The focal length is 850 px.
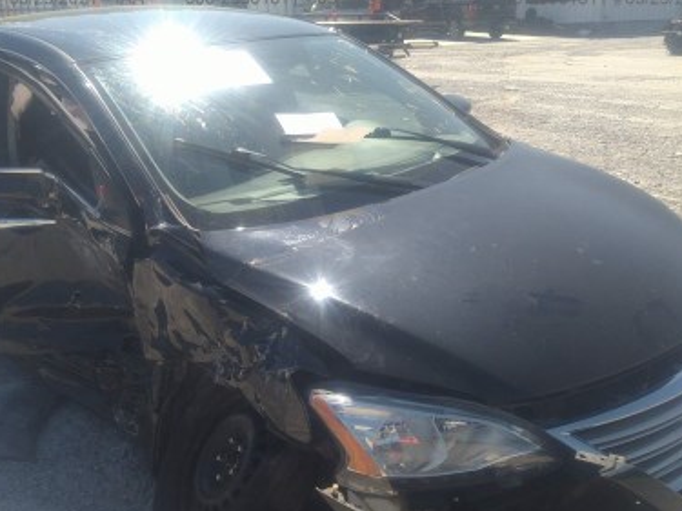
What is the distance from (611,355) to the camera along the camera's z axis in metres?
2.23

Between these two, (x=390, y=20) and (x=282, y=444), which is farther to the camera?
(x=390, y=20)

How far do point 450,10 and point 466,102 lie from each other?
2707 cm

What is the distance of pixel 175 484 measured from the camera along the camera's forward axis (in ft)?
8.79

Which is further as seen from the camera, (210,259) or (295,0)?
(295,0)

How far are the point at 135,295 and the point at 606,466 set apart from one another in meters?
1.54

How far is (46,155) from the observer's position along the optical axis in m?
3.21

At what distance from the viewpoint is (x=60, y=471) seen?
11.2 ft

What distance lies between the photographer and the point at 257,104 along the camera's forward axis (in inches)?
128

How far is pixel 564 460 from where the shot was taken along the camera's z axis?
199cm

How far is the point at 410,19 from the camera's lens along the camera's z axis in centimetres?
3045

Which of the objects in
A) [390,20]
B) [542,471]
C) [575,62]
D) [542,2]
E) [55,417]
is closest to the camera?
[542,471]

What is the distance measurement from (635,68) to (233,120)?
1717cm

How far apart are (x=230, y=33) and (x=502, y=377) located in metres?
2.21

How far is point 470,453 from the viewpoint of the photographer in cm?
199

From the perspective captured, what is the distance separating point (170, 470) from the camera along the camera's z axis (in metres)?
2.69

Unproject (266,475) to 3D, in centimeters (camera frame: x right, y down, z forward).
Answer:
(-20, 59, 225)

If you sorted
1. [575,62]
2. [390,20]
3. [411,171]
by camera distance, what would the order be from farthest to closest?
[390,20], [575,62], [411,171]

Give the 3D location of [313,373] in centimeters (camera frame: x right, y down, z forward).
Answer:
(-7, 30, 215)

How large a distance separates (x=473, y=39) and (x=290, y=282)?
95.6 ft

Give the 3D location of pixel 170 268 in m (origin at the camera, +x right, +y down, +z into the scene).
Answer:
(-0.52, 0.04, 2.57)

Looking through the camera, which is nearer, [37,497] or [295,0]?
[37,497]

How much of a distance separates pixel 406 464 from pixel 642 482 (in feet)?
1.88
